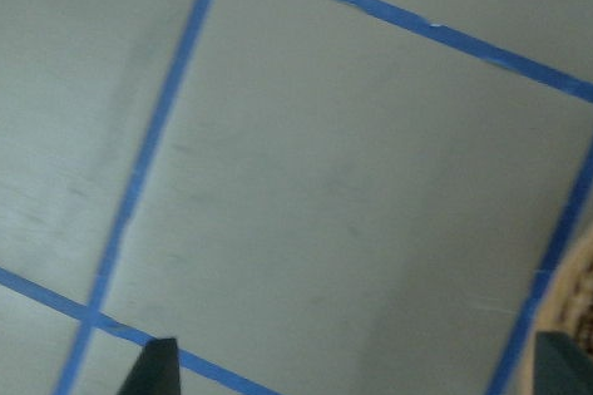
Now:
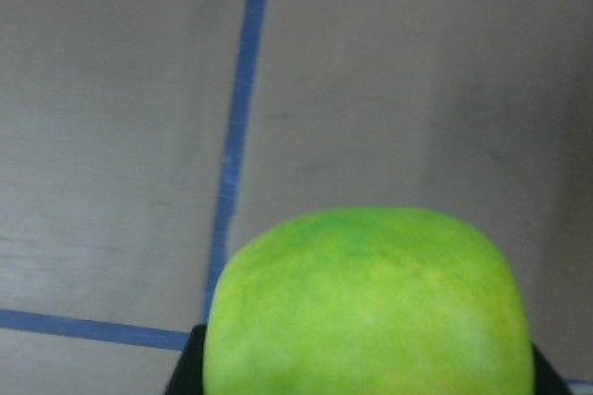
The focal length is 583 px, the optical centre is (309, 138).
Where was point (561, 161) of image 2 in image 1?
[402, 247]
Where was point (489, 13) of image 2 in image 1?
[369, 109]
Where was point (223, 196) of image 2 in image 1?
[125, 200]
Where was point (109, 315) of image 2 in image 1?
[19, 269]
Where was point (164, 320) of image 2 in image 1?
[58, 285]
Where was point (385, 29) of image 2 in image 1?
[281, 101]
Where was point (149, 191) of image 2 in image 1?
[70, 181]
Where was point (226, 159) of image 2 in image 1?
[133, 172]
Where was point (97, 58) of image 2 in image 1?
[55, 68]
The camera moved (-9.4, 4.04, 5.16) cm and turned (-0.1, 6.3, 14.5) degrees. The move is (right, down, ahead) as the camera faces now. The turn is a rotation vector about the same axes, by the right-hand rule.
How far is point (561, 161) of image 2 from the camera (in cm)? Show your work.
In image 1: (402, 247)
Lens distortion: small
Without the rotation = (402, 247) rotated by (0.1, -6.3, -14.5) degrees = (362, 226)
Shift in x = 362 - 561 = -199 px
Pixels from centre = 362 - 309 = 53 px
Depth = (focal length * move right - pixels from centre * move ahead) / shift = (583 * (-9.4) - 53 * 5.16) / (-199) = (-5480.2 - 273.48) / (-199) = -5753.68 / (-199) = 28.9 cm
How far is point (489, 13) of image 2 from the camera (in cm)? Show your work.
In image 1: (369, 109)
Lens distortion: small
Without the rotation = (369, 109) rotated by (0.1, -6.3, -14.5) degrees = (296, 102)
Shift in x = 296 - 489 = -193 px
Pixels from centre = 296 - 309 = -13 px
Depth = (focal length * move right - pixels from centre * move ahead) / shift = (583 * (-9.4) - (-13) * 5.16) / (-193) = (-5480.2 - (-67.08)) / (-193) = -5413.12 / (-193) = 28.0 cm
